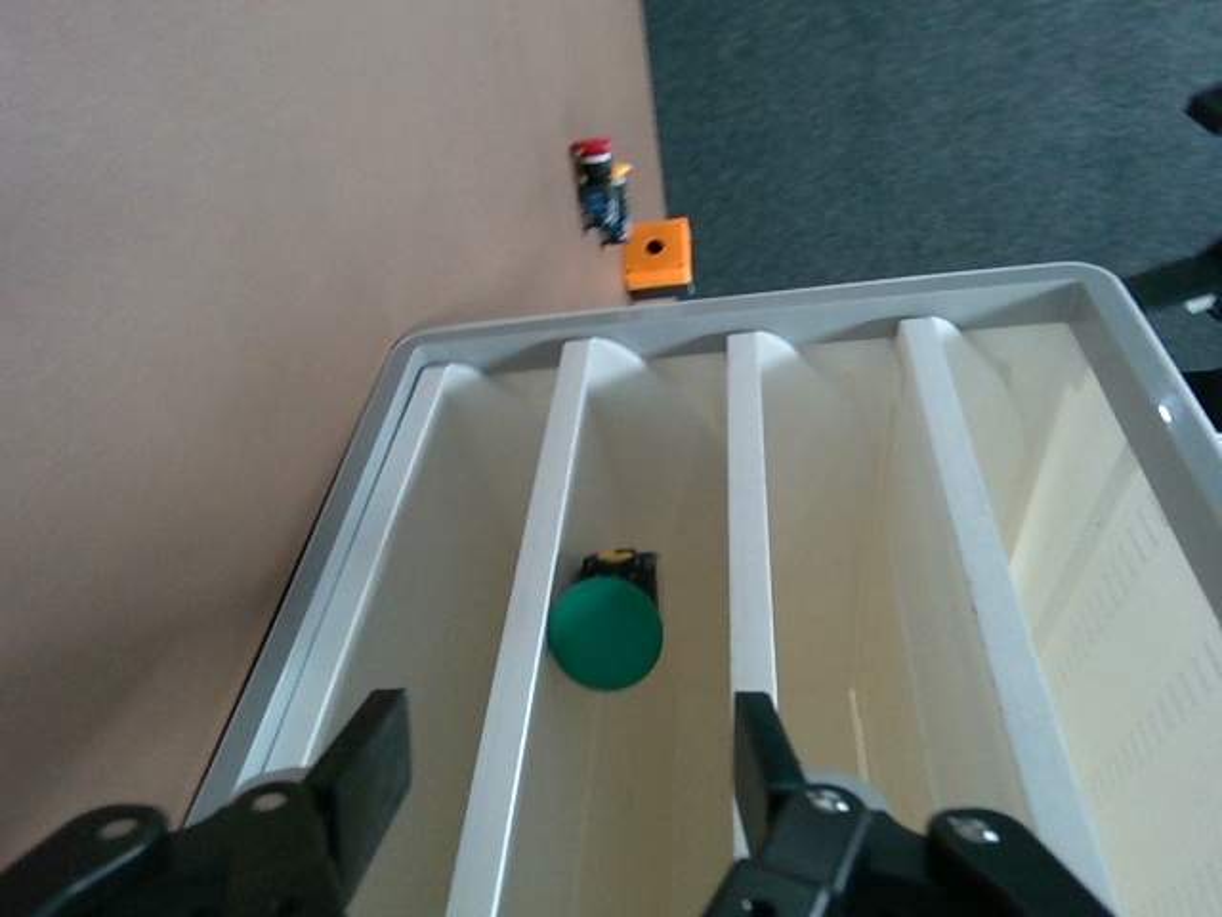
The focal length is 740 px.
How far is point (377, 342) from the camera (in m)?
0.315
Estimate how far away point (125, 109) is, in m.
0.194
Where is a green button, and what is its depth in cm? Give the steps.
Position in the image: (606, 635)
Edge pixels: (605, 577), (605, 690)
Size in pixels = 690 − 577 = 113 px
Physical size ≈ 3.7 cm
Distance = focal length × physical size ÷ size in pixels = 740 × 3.7 ÷ 113 = 24.2 cm
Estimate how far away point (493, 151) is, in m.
0.477
